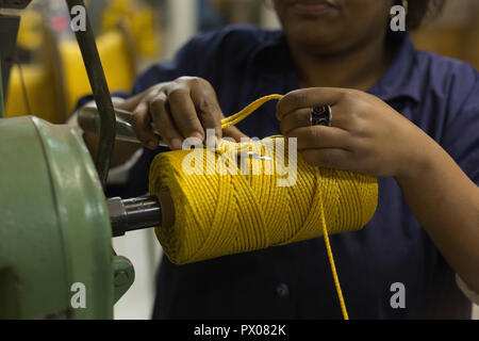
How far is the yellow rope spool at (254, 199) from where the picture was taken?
24.1 inches
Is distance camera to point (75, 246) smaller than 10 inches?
Nope
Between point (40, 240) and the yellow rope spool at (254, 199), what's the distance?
7.7 inches
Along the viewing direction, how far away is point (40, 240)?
19.0 inches
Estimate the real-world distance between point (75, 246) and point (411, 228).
16.8 inches
